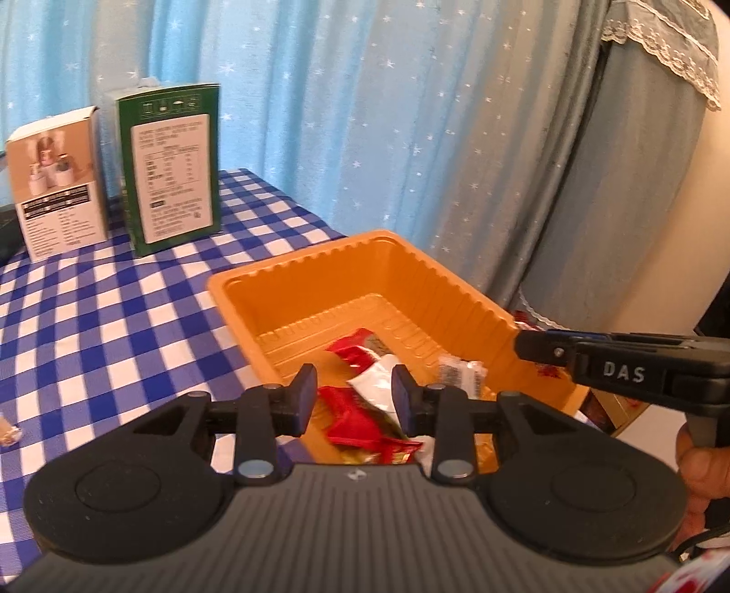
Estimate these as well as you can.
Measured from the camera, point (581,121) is 0.841 meters away.
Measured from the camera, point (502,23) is 0.691 meters away.
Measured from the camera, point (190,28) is 0.479 meters away.
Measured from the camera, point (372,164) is 0.813 meters away.
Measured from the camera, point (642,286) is 0.838 meters away.
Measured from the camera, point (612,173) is 0.749 meters away.
